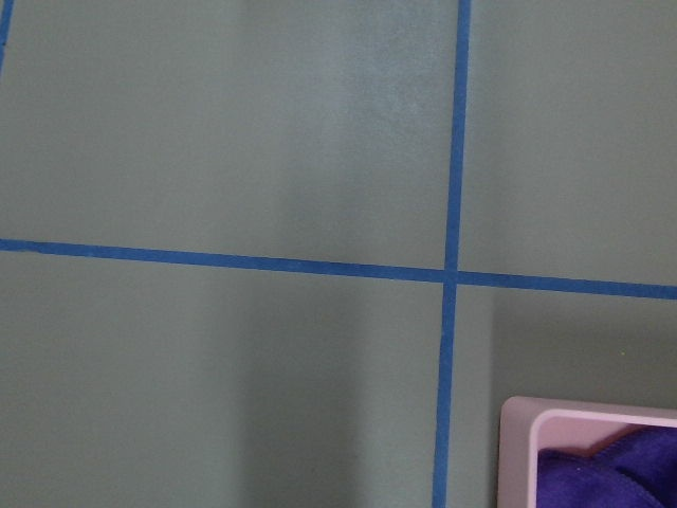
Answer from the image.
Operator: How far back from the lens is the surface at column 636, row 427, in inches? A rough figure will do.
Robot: approx. 14 inches
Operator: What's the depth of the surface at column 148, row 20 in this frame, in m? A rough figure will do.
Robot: approx. 0.42 metres
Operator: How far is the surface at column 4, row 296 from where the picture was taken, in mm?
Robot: approx. 404 millimetres
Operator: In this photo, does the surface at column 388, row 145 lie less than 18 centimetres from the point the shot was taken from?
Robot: no
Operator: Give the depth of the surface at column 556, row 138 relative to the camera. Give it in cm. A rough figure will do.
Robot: approx. 38 centimetres
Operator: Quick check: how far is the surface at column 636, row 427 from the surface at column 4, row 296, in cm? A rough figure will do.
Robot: approx. 50 centimetres
